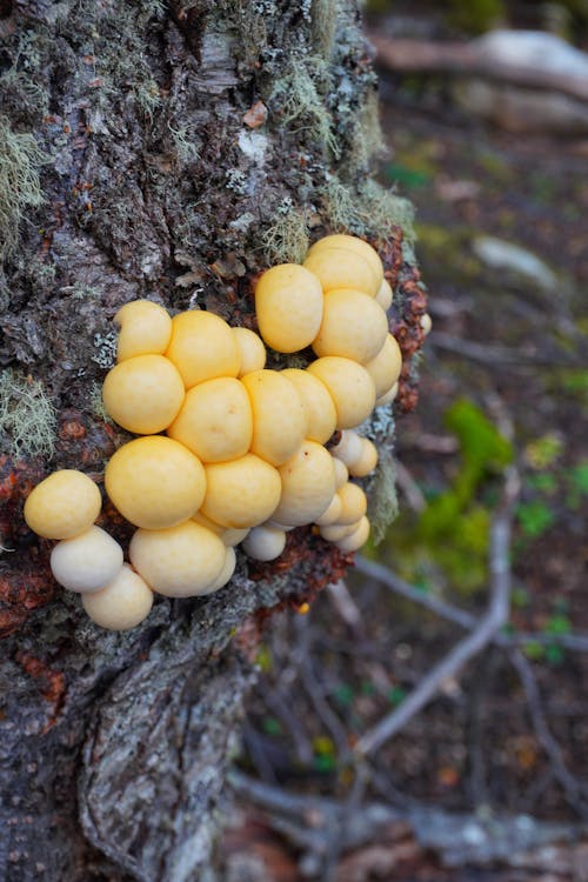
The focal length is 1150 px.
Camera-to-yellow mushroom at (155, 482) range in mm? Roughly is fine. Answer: 452 mm
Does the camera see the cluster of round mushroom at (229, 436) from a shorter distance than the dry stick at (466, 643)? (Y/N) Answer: Y
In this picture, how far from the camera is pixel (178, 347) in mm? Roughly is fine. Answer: 469 mm
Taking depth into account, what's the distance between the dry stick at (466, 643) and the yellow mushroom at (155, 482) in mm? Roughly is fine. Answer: 738 mm
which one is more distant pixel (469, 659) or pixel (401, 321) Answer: pixel (469, 659)
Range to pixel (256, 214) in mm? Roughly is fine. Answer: 520 mm
